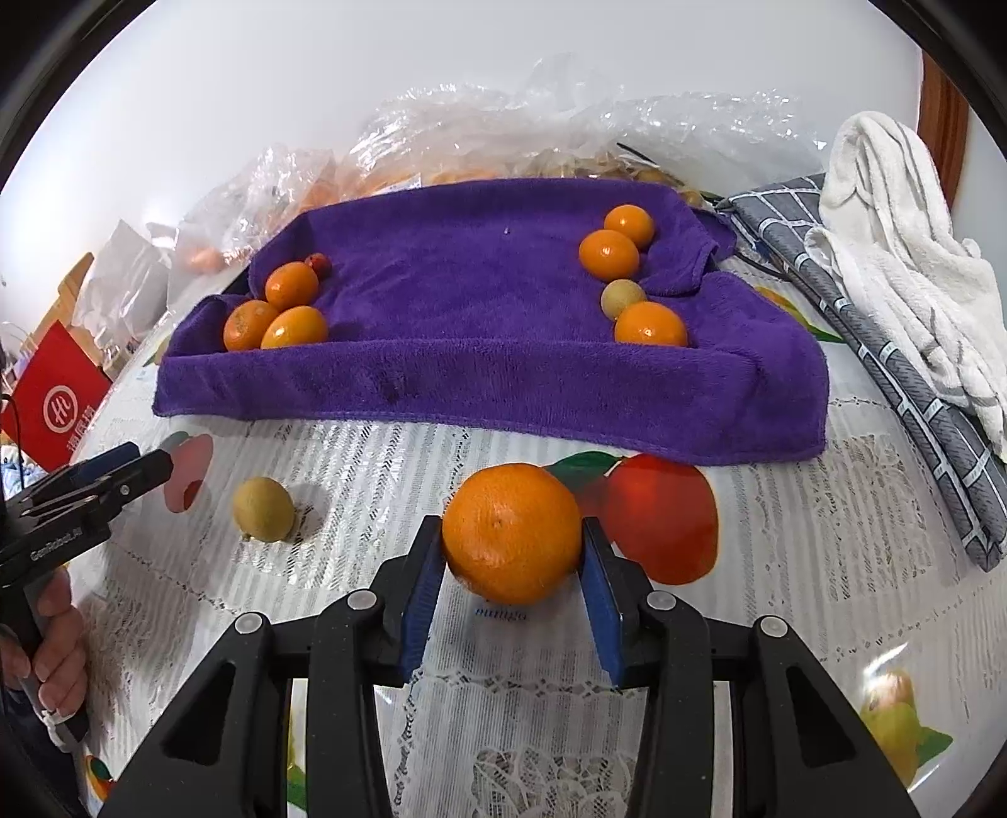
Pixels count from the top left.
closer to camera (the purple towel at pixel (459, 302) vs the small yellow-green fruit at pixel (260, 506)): The small yellow-green fruit
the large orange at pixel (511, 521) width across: 0.038m
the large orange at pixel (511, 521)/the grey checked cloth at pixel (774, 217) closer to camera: The large orange
